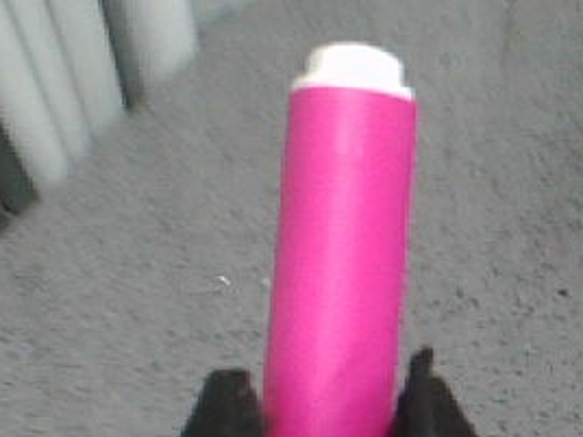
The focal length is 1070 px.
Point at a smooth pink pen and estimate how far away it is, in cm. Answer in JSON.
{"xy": [351, 138], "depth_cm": 11.7}
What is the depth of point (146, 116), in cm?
57.2
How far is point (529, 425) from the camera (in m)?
0.378
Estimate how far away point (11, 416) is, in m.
0.411
